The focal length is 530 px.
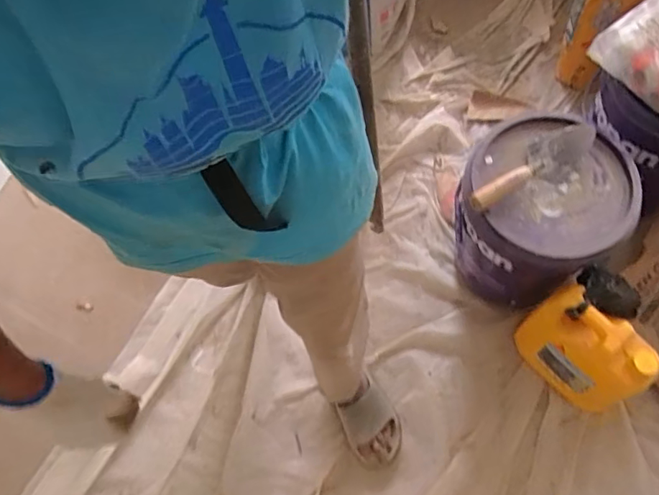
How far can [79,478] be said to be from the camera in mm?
1138

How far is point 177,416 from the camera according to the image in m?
1.178

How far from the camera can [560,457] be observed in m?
1.041

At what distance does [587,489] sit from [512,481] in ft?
0.467

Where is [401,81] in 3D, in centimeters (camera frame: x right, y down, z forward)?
(19.7, -45.2, 142.6)

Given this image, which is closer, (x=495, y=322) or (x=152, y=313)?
(x=495, y=322)

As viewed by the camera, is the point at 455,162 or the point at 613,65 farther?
the point at 455,162

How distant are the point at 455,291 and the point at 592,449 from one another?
42.4 centimetres

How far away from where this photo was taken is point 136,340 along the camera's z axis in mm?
1261

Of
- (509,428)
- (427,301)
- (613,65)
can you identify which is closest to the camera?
(613,65)

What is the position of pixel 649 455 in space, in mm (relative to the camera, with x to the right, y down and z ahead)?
(639, 416, 1011)

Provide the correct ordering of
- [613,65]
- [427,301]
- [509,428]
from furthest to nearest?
1. [427,301]
2. [509,428]
3. [613,65]

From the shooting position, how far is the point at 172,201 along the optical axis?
1.471ft

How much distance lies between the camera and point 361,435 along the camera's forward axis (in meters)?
1.081

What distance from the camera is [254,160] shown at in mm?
447

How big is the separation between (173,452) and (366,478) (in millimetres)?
418

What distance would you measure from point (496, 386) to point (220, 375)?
0.612m

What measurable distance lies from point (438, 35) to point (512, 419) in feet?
3.402

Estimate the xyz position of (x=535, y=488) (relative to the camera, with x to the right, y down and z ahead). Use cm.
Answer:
(41.4, 48.4, 103.1)

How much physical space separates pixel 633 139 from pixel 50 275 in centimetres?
131.9

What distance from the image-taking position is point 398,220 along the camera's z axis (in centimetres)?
129.9

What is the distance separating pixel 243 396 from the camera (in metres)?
1.168
